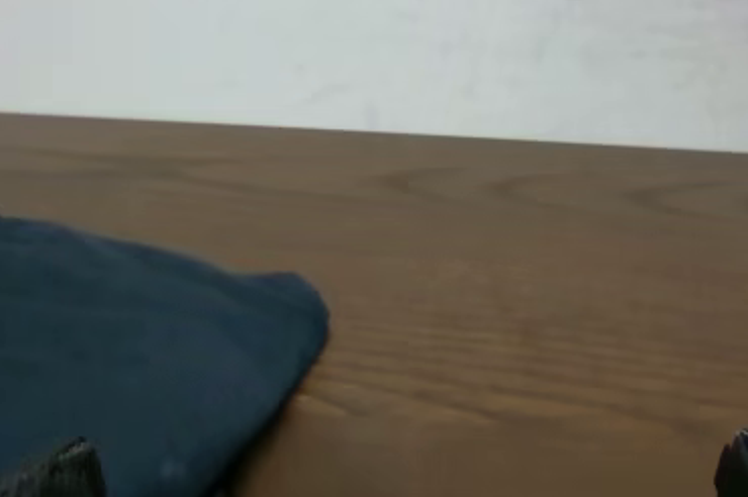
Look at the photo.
In the pointing direction, the distance still to close between the jaws and the navy fabric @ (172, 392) is 0.128 m.
Aligning the TCP with the navy fabric requires a shift to the left.
